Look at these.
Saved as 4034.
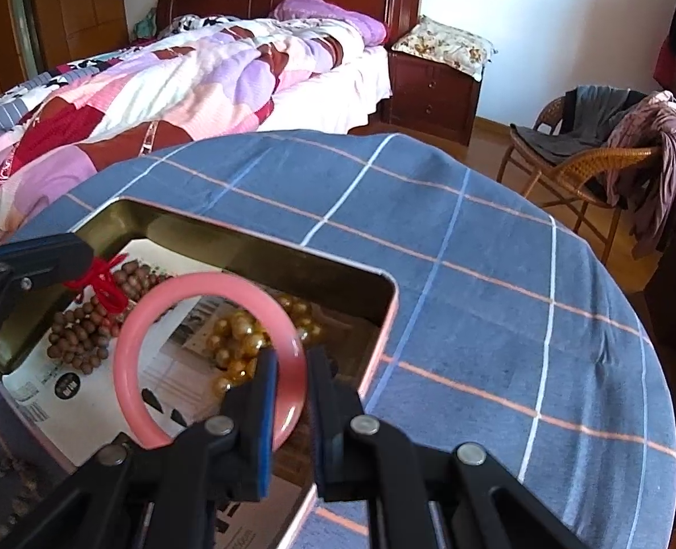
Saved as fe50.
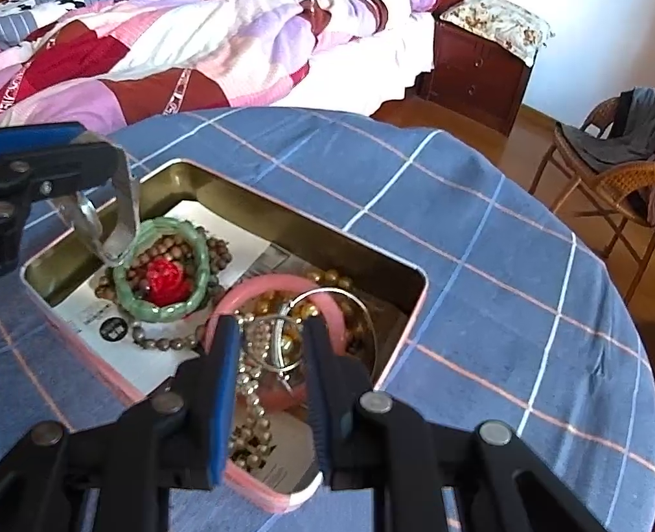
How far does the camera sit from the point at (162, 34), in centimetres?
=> Its depth is about 67.8 cm.
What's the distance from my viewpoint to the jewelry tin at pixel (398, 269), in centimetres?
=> It's 23.3 cm away.
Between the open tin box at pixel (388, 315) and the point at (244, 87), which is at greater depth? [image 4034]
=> The point at (244, 87) is further away.
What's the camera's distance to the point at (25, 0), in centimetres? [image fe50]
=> About 99.9 cm from the camera.
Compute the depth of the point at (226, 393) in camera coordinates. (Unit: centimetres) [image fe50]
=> 8.5 cm or so.
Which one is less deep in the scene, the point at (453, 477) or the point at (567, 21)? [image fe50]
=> The point at (453, 477) sits closer.
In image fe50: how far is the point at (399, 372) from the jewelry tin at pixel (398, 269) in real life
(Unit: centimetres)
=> Somewhere around 6.2 cm.
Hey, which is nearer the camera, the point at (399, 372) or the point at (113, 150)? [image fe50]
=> The point at (113, 150) is nearer the lens.
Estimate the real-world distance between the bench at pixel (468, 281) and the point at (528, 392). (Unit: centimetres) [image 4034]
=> Roughly 8.6 cm.
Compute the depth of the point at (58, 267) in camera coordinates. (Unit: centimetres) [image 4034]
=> 10.9 cm or so.
